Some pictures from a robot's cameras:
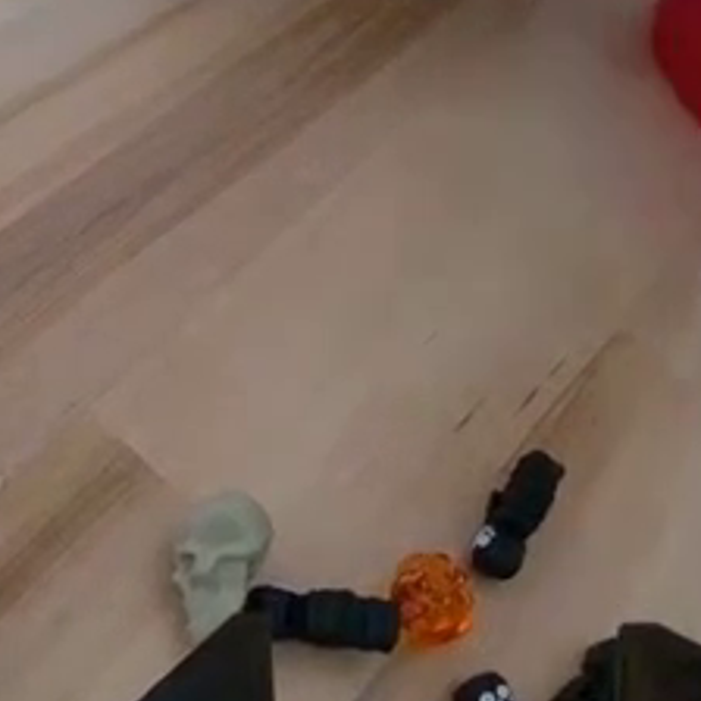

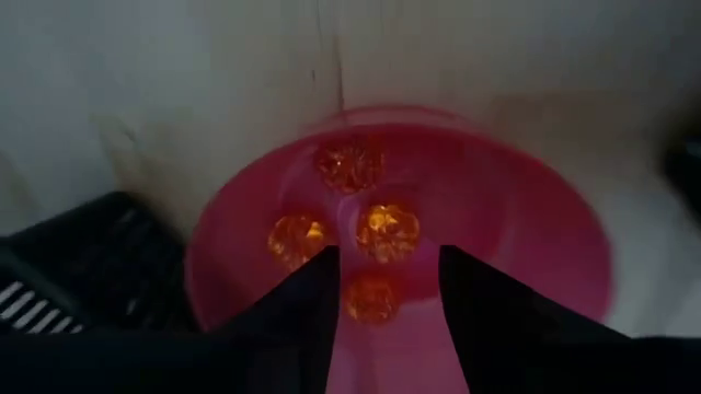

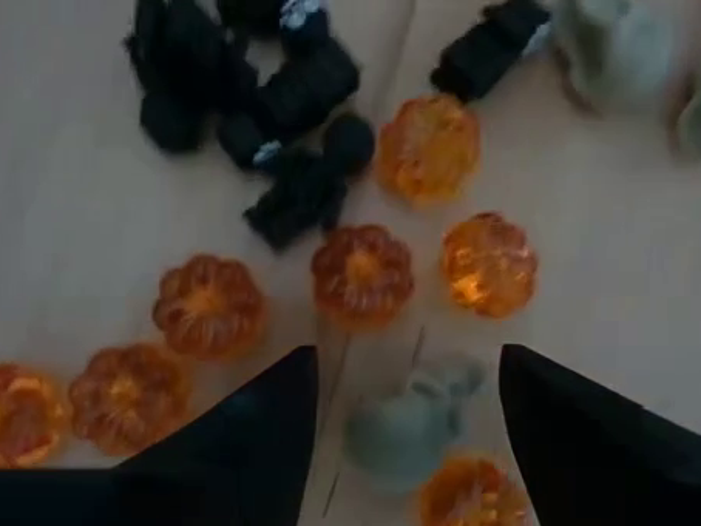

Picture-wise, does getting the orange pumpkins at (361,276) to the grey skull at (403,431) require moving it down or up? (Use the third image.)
Down.
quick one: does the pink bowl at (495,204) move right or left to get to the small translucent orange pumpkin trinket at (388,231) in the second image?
Left.
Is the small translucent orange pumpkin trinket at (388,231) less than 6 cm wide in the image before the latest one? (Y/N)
Y.
